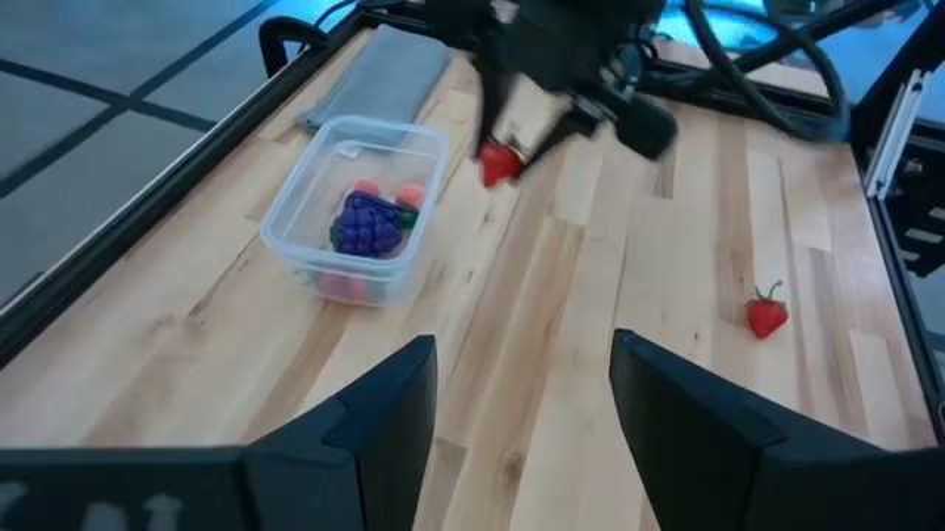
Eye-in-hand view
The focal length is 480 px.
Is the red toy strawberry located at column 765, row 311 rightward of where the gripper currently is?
yes
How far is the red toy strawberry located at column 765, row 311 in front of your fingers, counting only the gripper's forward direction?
29.6 cm
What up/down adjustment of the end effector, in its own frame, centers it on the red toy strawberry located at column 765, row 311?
down 12.6 cm
